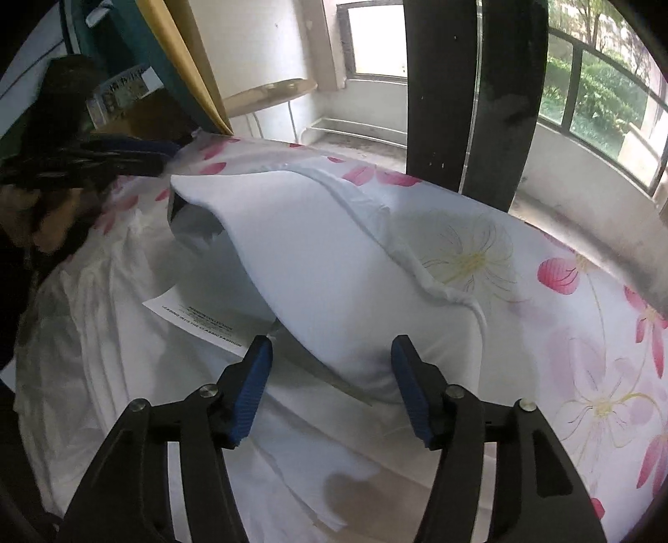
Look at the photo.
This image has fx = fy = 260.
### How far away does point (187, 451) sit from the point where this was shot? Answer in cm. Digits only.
4.9

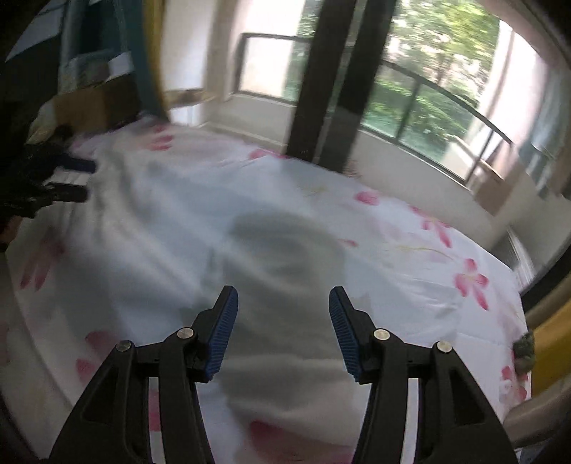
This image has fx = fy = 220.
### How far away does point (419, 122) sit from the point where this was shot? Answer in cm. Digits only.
129.2

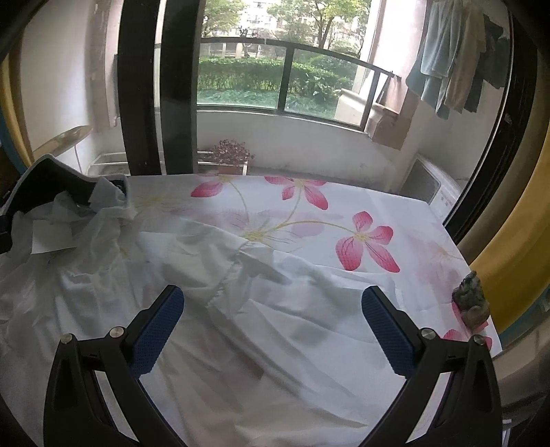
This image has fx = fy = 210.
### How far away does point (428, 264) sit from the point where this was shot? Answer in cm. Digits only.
21.3

